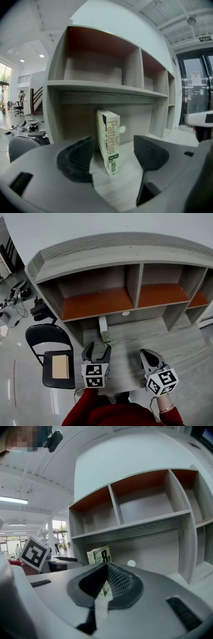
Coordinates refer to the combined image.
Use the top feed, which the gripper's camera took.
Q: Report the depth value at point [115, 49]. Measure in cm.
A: Approx. 23.0 cm.
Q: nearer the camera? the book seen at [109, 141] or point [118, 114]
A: The book seen at [109, 141].
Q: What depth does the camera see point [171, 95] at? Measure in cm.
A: Approx. 43.0 cm.
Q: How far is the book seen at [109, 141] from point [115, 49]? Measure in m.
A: Approx. 0.370 m.
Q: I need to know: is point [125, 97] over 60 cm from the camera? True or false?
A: False.
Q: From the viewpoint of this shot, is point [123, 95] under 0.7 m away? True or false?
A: True.
